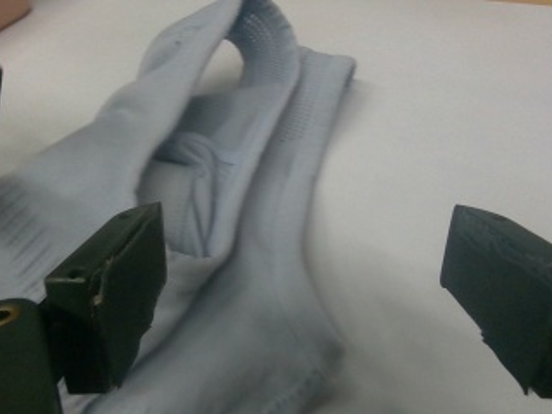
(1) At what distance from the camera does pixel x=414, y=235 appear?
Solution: Roughly 7 in
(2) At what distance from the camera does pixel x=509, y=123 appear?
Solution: Roughly 9 in
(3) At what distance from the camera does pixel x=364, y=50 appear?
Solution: Roughly 11 in
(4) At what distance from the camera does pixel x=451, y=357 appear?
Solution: Roughly 6 in
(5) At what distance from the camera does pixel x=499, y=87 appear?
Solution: Roughly 10 in
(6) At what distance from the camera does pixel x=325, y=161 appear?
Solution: Roughly 9 in
